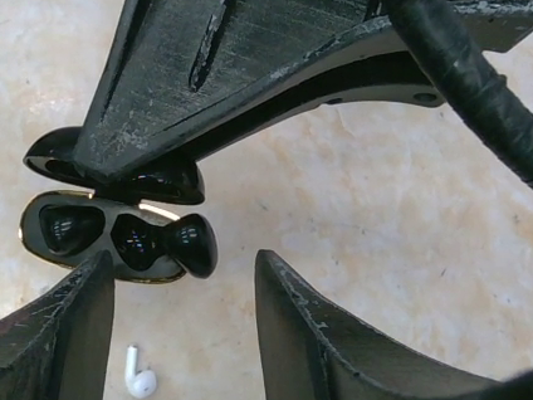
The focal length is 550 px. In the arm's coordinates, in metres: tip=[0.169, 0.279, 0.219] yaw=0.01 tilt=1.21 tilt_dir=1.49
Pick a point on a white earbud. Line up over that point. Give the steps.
White earbud: pixel (141, 381)
Going straight down, the gripper lands at: (184, 266)
Offset right in the image ~ 0.018 m (measured parallel to the ground, though from here the point appears left of the landing spot)
Offset up in the image ~ -0.031 m
Image right, in the arm's axes = (cos(yaw), sin(yaw)) = (cos(0.01), sin(0.01)) = (1.000, 0.010)
Image up, in the arm's axes = (-sin(yaw), cos(yaw)) = (-0.010, 1.000)
Move = offset right * image right + offset up * image up = 0.018 * (1.000, 0.010) + (-0.031) * (-0.010, 1.000) = (0.018, -0.031) m
New position = tip + move = (0.169, 0.279) + (0.018, -0.031) = (0.187, 0.248) m
Length of the move = sqrt(0.018**2 + (-0.031)**2) = 0.036 m
Lined up to begin with (within 0.02 m)? 0.036 >= 0.02, so no
